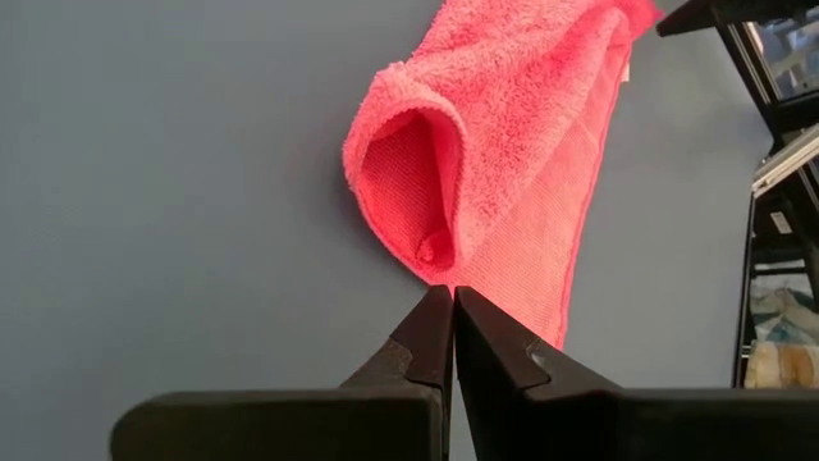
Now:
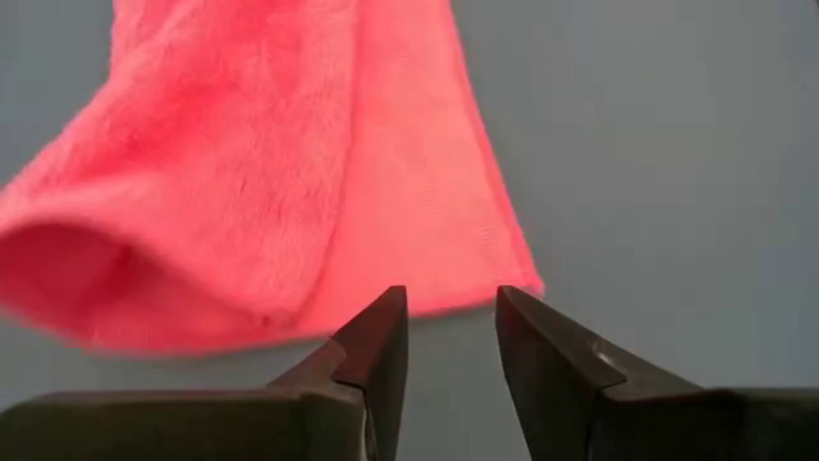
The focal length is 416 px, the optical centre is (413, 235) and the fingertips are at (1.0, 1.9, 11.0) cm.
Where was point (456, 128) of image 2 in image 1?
[566, 234]
